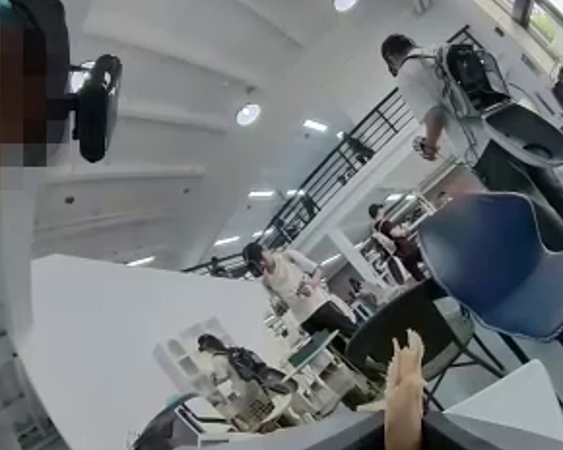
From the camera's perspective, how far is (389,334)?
33.63 inches

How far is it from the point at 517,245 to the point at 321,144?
20.865 ft

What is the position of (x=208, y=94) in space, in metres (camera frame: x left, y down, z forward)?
(1.646, -2.728, 6.548)

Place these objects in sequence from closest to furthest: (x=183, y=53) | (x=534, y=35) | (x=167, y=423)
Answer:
(x=167, y=423) → (x=534, y=35) → (x=183, y=53)

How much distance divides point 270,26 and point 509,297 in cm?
665.6

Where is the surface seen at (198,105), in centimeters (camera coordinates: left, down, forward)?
(184.7, -250.7, 664.8)

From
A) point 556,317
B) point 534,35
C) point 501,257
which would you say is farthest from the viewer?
point 534,35

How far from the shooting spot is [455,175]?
212.96 inches

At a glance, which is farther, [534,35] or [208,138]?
[208,138]

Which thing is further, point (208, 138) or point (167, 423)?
point (208, 138)

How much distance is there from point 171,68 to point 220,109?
5.005 ft

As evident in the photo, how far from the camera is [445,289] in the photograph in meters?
0.78

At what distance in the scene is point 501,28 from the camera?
3.56m

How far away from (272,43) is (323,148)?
2.49 metres

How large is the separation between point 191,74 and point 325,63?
8.839 ft

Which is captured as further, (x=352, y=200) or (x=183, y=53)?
(x=352, y=200)

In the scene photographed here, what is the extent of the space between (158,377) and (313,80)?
604.3 cm

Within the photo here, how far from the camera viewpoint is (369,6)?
5.62m

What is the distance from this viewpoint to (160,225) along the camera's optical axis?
8.25m

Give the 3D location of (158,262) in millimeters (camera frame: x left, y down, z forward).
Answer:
(3373, 936, 8478)

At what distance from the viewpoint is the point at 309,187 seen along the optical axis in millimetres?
7270

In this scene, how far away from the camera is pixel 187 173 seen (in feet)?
24.95

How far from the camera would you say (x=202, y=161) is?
7659mm
